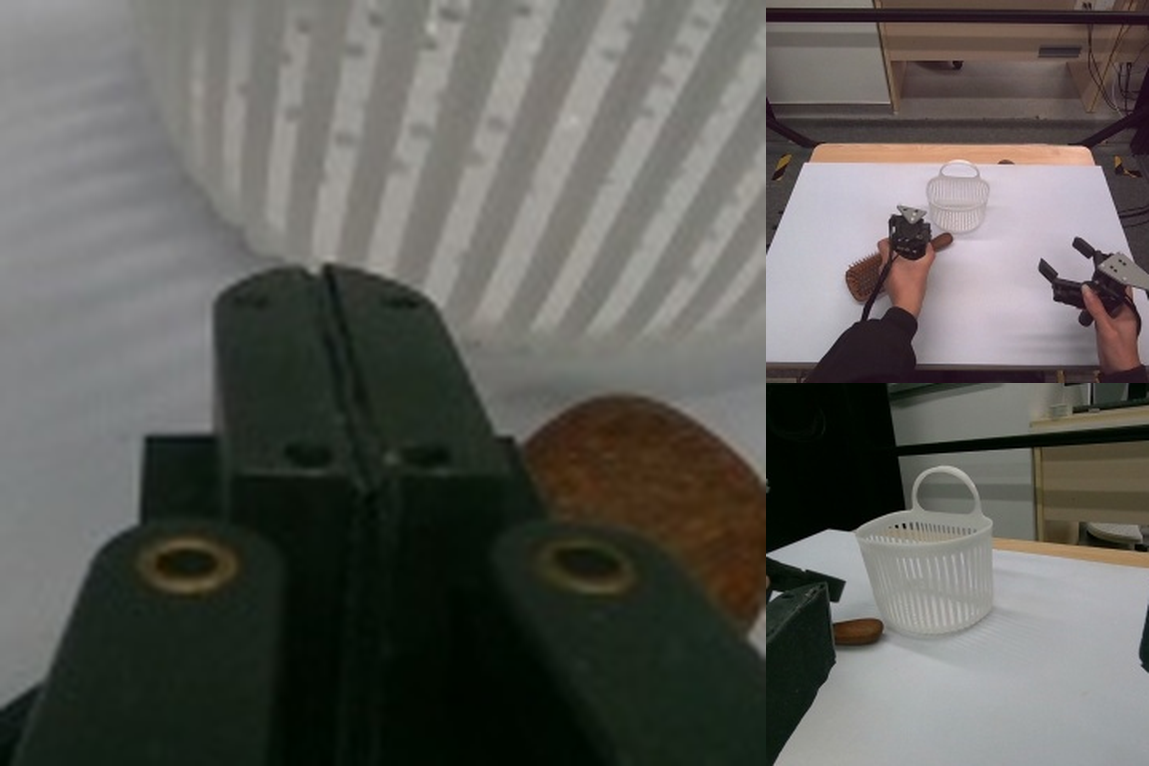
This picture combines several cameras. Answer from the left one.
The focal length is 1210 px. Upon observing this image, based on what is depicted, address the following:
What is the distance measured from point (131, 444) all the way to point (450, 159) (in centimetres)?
5.2

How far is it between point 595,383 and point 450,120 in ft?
0.173

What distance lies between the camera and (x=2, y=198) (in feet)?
0.533

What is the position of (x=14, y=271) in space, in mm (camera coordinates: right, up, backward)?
(-49, 15, -156)

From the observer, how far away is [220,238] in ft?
0.546

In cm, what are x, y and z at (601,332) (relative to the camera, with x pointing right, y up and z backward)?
(2.5, 0.6, -15.2)

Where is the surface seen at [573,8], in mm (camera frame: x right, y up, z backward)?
(17, 34, -110)

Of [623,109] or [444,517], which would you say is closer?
[444,517]

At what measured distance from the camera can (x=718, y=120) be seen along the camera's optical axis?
0.419 ft

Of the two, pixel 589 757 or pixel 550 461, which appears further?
pixel 550 461

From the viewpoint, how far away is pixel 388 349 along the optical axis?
91 mm

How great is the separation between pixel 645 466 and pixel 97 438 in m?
0.063

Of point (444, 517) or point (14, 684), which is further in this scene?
point (14, 684)

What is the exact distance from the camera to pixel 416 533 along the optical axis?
0.254 ft

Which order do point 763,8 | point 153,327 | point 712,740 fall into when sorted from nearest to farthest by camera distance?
point 712,740, point 763,8, point 153,327

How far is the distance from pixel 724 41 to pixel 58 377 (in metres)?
0.086

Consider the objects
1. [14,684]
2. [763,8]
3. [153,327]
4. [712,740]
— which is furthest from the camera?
[153,327]

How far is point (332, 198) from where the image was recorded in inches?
5.63

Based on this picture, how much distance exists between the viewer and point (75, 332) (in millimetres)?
154

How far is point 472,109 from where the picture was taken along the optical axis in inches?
4.78

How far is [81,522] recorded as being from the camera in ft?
0.459

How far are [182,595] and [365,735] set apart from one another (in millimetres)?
21

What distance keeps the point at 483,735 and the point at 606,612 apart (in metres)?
0.012
